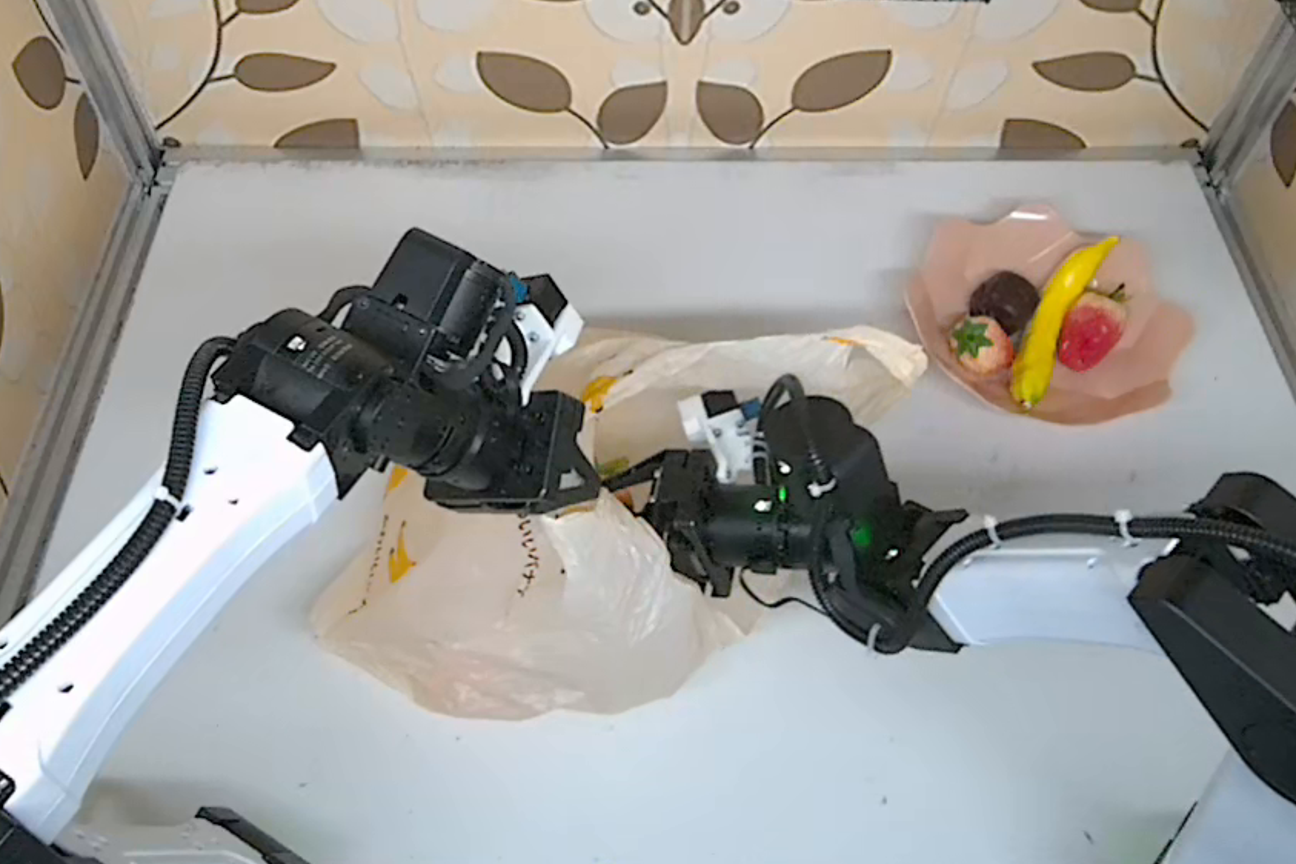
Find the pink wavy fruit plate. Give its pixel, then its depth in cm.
(949, 259), 109.4 cm
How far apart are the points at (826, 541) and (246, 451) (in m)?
0.373
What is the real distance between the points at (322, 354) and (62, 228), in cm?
67.1
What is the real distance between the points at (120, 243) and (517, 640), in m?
0.728
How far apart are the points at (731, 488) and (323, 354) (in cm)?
37.1
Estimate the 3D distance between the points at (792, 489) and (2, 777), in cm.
44.8
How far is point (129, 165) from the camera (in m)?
1.251
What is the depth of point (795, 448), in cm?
70.3
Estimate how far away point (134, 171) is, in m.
1.260
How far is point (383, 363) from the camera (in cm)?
53.4
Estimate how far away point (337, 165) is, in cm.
122.9
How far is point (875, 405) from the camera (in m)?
0.883
